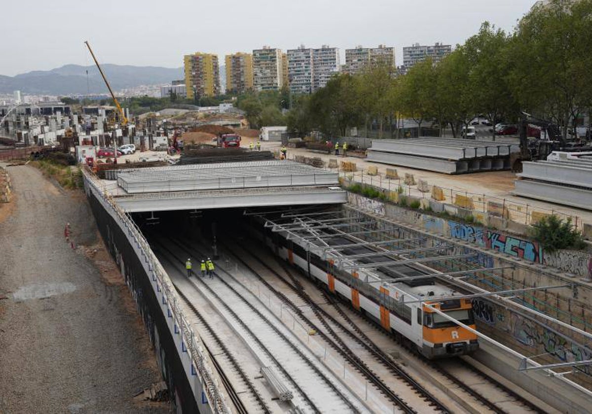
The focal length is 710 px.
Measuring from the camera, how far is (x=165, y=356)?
23062 millimetres

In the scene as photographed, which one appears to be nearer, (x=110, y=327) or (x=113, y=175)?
(x=110, y=327)

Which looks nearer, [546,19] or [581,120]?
[546,19]

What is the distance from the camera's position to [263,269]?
39.0 m

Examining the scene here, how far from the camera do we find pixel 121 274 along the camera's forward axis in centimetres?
3912

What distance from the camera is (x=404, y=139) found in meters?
55.8

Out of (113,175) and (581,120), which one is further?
(581,120)

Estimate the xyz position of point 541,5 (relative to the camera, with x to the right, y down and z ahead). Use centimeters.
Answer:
(1667, -1366, 4825)

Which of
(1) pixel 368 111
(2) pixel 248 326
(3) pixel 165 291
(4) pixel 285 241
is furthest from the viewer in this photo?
(1) pixel 368 111

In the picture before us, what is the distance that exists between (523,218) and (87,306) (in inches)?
779

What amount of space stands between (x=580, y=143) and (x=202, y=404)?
124 ft

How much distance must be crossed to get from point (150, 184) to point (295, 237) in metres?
10.2

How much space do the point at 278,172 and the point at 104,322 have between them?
16.7m

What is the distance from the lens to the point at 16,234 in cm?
4997

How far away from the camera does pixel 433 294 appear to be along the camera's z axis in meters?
23.2

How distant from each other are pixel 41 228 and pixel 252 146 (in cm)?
2850

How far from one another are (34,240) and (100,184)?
5.76 meters

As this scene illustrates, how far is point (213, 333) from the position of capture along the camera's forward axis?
91.8ft

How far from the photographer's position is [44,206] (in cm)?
5978

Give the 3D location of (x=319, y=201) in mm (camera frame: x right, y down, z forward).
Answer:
(1319, -319, 40062)

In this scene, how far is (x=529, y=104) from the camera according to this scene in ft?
148

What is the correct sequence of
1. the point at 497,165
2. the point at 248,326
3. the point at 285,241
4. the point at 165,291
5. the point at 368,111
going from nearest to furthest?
1. the point at 165,291
2. the point at 248,326
3. the point at 285,241
4. the point at 497,165
5. the point at 368,111

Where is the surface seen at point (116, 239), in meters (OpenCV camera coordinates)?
(-9.81, 1.79, 38.84)
